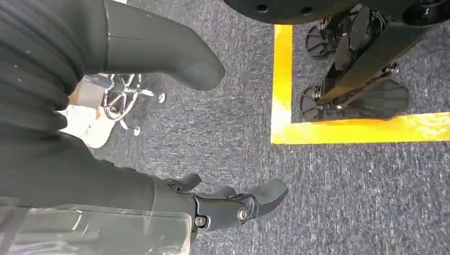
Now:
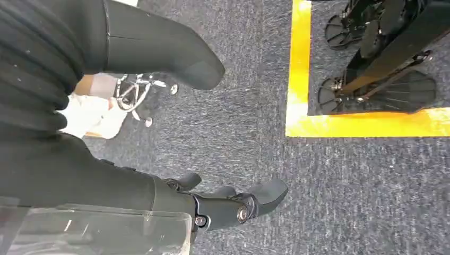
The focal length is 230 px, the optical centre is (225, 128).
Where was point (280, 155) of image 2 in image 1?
[266, 162]
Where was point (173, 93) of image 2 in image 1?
[161, 102]
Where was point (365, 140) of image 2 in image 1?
[346, 146]
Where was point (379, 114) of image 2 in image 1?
[358, 121]
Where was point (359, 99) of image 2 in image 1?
[338, 107]
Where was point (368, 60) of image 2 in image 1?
[343, 71]
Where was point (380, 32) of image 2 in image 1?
[350, 46]
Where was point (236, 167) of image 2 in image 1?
[223, 175]
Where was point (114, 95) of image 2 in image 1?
[102, 105]
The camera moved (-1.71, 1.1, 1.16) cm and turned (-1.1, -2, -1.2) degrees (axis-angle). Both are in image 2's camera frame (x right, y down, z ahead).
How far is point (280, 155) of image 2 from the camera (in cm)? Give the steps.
Same point in image 1: (266, 162)
Lens distortion: small
Corrected for the turn = (266, 162) rotated by (1.1, 2, 1.2) degrees = (274, 159)
Shift in x = 274 - 280 = -6 px, too small to triangulate
Depth ≈ 65.1 cm
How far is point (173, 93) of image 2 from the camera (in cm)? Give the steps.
Same point in image 1: (161, 102)
Lens distortion: small
Corrected for the turn = (161, 102) rotated by (1.1, 2, 1.2) degrees = (170, 97)
Shift in y = 97 - 93 = 4 px, too small to triangulate
Depth ≈ 94.2 cm
